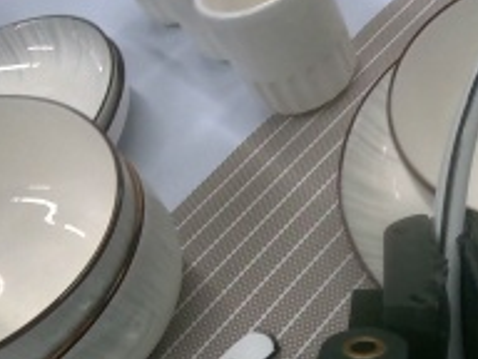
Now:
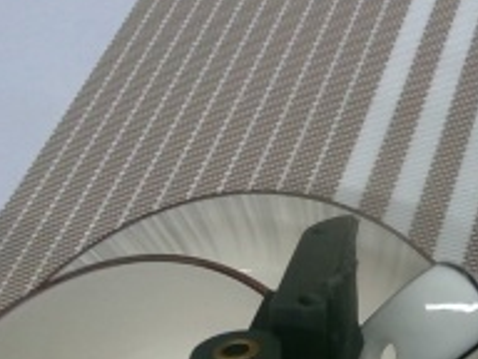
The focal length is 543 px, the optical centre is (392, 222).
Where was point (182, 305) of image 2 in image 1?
out of view
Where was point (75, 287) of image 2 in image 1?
out of view
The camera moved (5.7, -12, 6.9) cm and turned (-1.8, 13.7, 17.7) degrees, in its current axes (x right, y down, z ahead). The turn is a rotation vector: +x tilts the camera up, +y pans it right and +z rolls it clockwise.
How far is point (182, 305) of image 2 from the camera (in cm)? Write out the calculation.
Match in image 1: out of view, so can't triangulate
Estimated depth ≈ 13.9 cm
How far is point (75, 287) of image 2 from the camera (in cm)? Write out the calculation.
Match in image 1: out of view, so can't triangulate
Estimated depth ≈ 13.2 cm
